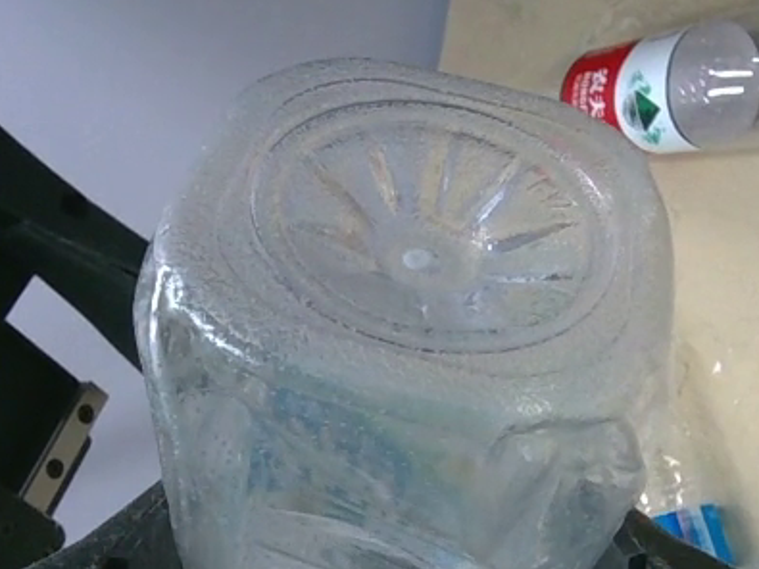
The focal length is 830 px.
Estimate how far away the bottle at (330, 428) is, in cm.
9.6
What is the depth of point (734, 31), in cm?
38.8
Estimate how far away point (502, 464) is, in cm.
9.2
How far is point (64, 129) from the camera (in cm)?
68.7
